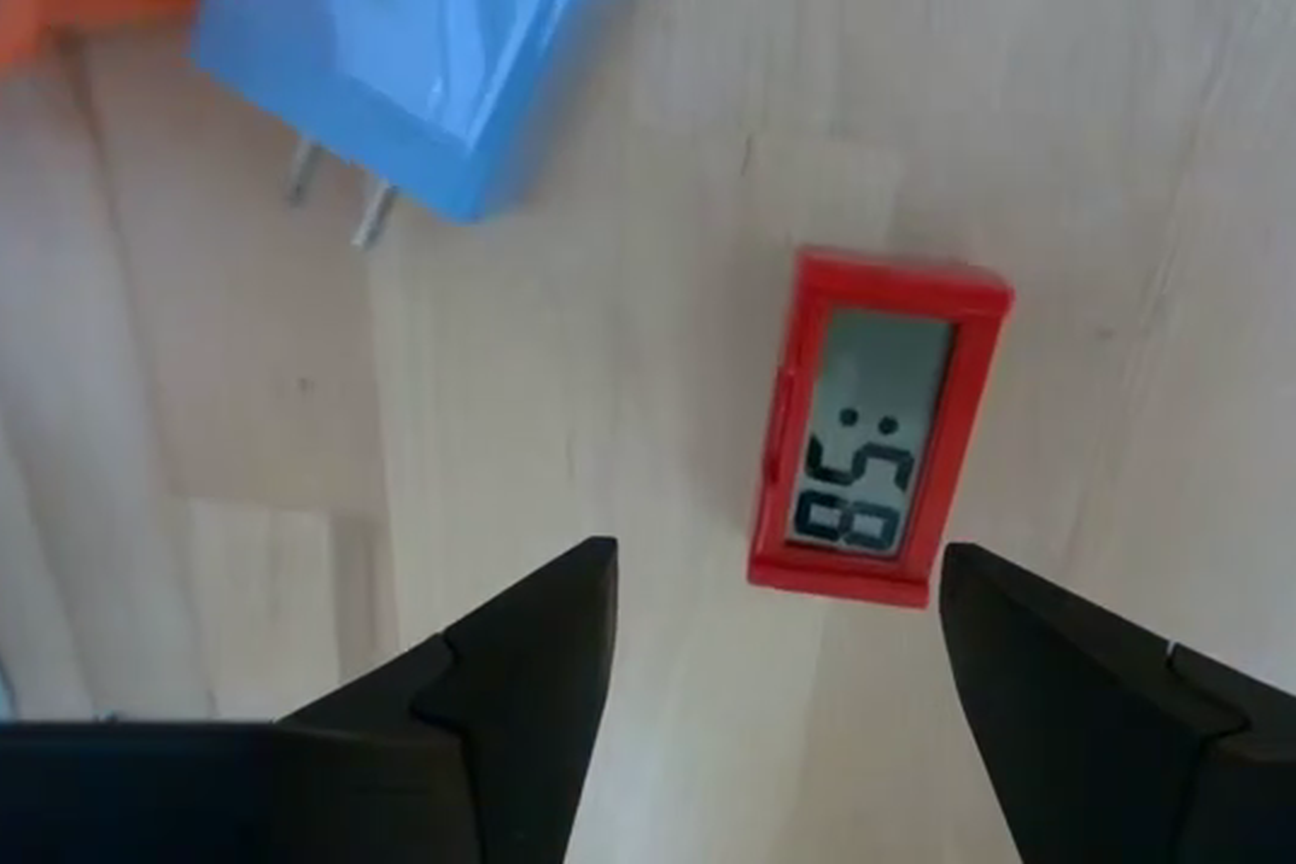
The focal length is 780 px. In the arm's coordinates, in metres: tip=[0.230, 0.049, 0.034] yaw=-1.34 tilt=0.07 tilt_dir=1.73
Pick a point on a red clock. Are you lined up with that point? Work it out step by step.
Red clock: pixel (874, 428)
Spot straight below the gripper: (773, 477)
Error right in the image ~ 0.017 m
Error up in the image ~ 0.010 m
Image right, in the arm's axes = (cos(yaw), sin(yaw)) = (cos(-1.34), sin(-1.34)) = (0.229, -0.973)
Image up, in the arm's axes = (-sin(yaw), cos(yaw)) = (0.973, 0.229)
Move = error right * image right + error up * image up = 0.017 * (0.229, -0.973) + 0.010 * (0.973, 0.229) = (0.014, -0.014) m
New position = tip + move = (0.230, 0.049) + (0.014, -0.014) = (0.244, 0.035) m
Length of the move = sqrt(0.014**2 + (-0.014)**2) = 0.01980 m
Lined up (within 0.02 m)? 0.01980 < 0.02, so yes
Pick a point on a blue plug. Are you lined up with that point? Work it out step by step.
Blue plug: pixel (397, 92)
Spot straight below the gripper: (773, 477)
Error right in the image ~ -0.054 m
Error up in the image ~ 0.064 m
Image right, in the arm's axes = (cos(yaw), sin(yaw)) = (cos(-1.34), sin(-1.34)) = (0.229, -0.973)
Image up, in the arm's axes = (-sin(yaw), cos(yaw)) = (0.973, 0.229)
Move = error right * image right + error up * image up = -0.054 * (0.229, -0.973) + 0.064 * (0.973, 0.229) = (0.050, 0.067) m
New position = tip + move = (0.230, 0.049) + (0.050, 0.067) = (0.280, 0.116) m
Length of the move = sqrt(0.050**2 + 0.067**2) = 0.084 m
Lined up (within 0.02 m)? 0.084 >= 0.02, so no
